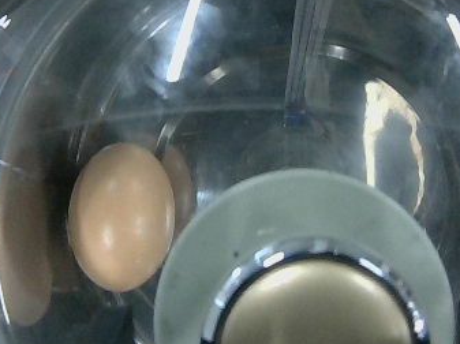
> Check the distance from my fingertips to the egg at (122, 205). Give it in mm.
Approx. 104 millimeters.
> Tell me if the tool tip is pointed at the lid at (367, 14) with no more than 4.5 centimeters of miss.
No.
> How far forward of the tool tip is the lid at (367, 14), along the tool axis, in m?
Approx. 0.107 meters.
